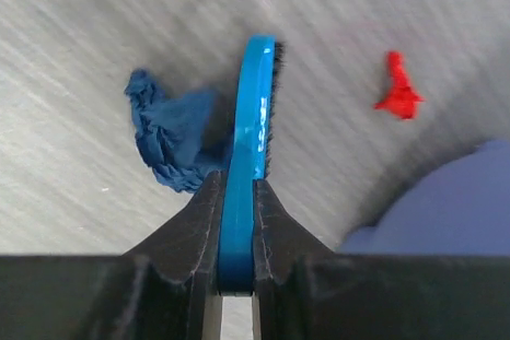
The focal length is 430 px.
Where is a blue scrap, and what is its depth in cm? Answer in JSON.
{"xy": [170, 125], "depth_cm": 21.2}
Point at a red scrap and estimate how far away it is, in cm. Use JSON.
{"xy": [401, 101], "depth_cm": 25.0}
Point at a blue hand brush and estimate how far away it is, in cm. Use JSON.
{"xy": [257, 78], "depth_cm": 15.9}
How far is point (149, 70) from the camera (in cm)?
21.4
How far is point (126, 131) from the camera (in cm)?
22.0
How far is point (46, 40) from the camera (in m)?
0.195
